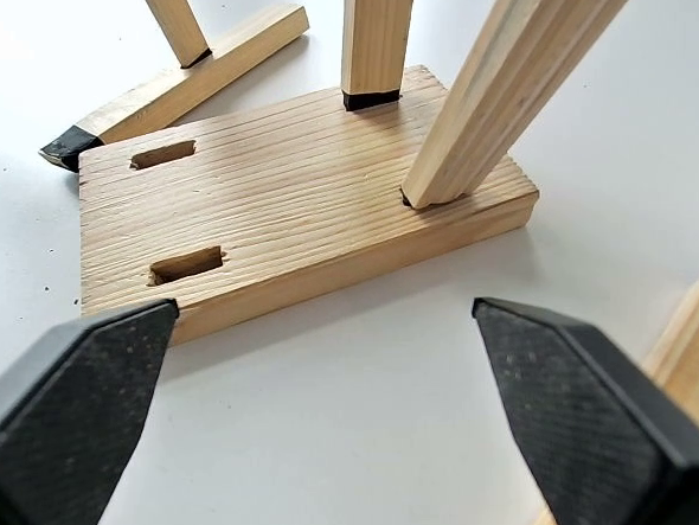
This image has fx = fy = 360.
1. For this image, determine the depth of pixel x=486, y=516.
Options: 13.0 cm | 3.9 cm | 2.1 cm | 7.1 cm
13.0 cm
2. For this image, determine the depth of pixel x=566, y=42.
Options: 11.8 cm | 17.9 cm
11.8 cm
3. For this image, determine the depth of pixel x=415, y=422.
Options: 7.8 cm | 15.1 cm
15.1 cm
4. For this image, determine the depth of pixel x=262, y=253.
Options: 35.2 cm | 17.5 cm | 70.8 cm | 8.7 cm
17.5 cm
